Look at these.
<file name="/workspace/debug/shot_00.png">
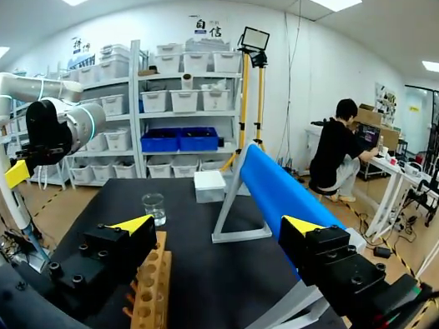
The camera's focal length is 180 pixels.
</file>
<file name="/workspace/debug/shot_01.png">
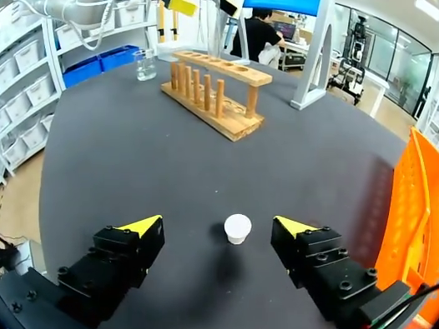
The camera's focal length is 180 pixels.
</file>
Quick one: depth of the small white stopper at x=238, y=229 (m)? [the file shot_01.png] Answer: 0.13 metres
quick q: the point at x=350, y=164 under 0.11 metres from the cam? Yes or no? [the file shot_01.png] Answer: No
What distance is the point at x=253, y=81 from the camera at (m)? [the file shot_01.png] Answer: 0.20 metres
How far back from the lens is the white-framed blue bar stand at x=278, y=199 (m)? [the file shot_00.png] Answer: 0.21 metres
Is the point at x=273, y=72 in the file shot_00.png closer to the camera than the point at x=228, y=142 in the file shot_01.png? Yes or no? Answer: No
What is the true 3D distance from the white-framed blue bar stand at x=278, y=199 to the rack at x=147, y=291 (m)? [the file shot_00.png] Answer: 0.25 metres
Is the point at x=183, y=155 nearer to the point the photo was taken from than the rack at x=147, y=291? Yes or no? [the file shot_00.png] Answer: No
